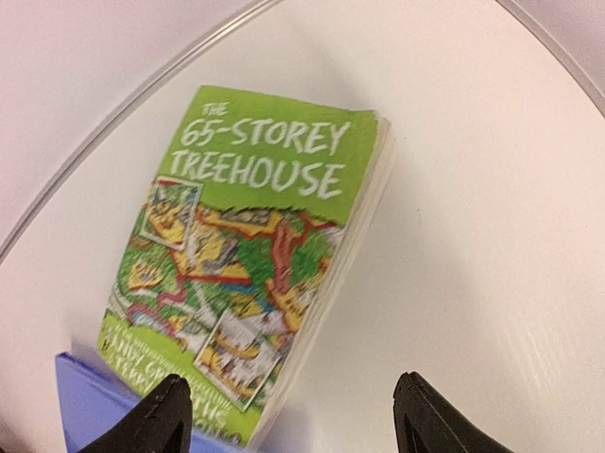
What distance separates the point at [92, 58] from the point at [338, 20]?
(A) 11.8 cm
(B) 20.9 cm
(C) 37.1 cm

(B) 20.9 cm

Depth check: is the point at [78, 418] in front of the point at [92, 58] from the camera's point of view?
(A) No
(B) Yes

(B) Yes

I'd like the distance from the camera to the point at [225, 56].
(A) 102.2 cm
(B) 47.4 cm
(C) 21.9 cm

(C) 21.9 cm

